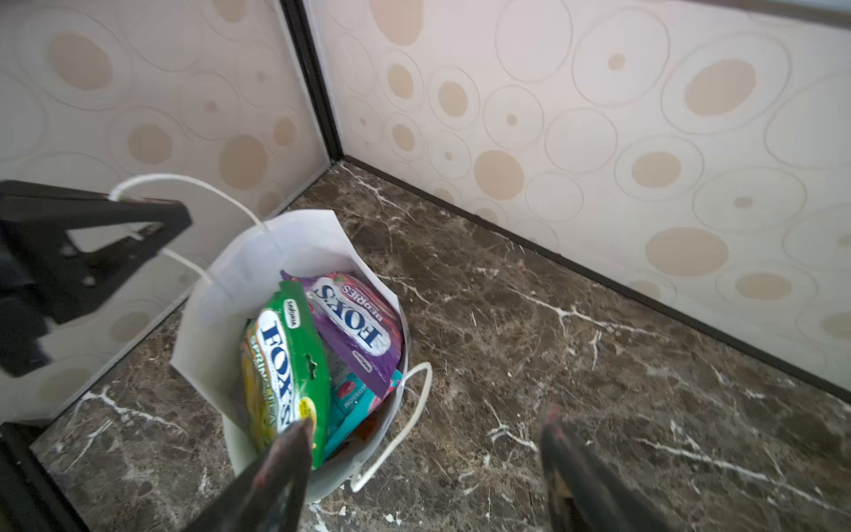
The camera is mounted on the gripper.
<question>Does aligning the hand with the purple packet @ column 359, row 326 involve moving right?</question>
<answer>Nope.</answer>
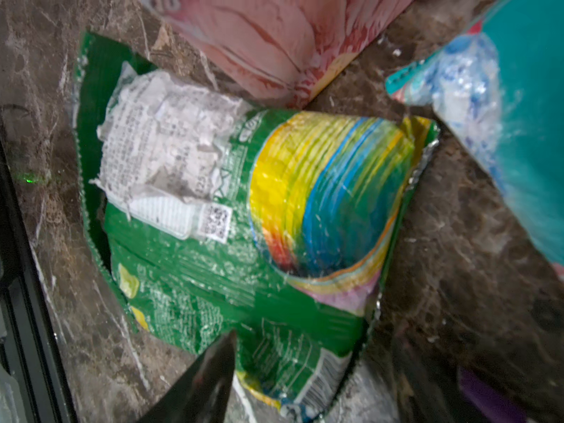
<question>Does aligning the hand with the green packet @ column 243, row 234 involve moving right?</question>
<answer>Nope.</answer>
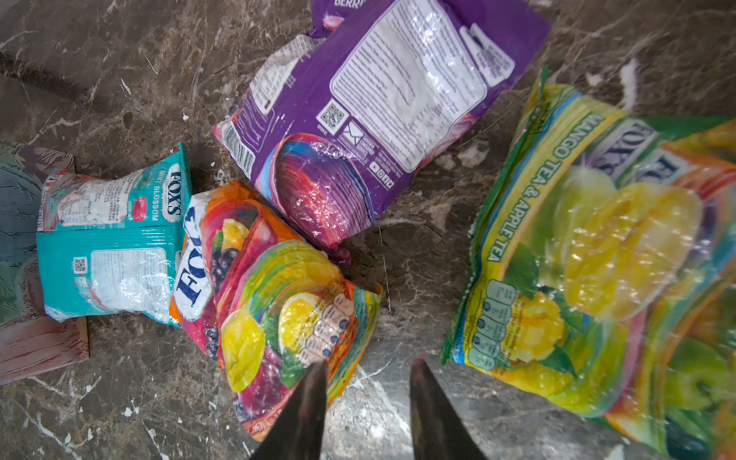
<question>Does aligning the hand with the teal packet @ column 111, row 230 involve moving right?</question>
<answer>Nope.</answer>
